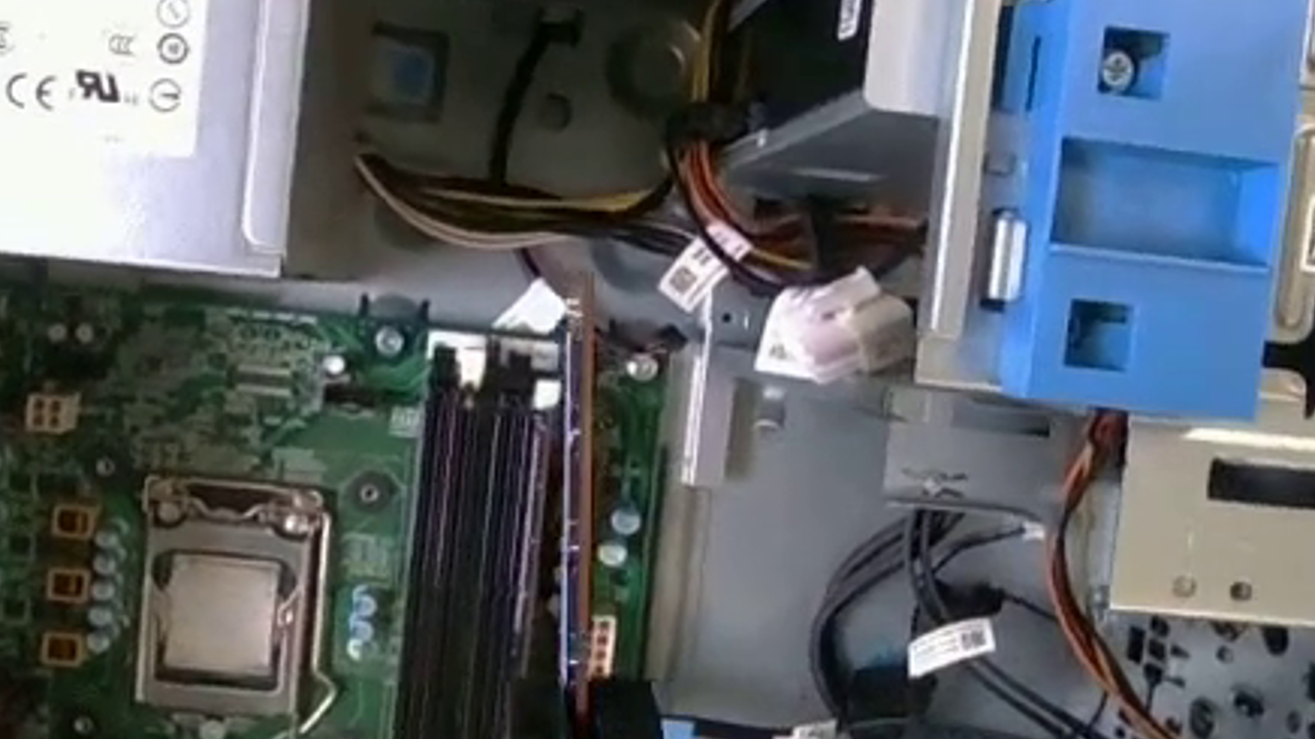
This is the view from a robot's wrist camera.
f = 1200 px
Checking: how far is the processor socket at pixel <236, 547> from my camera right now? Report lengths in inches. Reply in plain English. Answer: The z-distance from the camera to the processor socket at pixel <236, 547> is 13.2 inches.
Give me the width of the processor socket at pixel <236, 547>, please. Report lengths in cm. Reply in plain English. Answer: The real-world width of the processor socket at pixel <236, 547> is close to 4.9 centimeters.
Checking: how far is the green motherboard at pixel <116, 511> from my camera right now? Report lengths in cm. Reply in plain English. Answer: Along the camera's viewing axis, the green motherboard at pixel <116, 511> is 33.7 centimeters out.
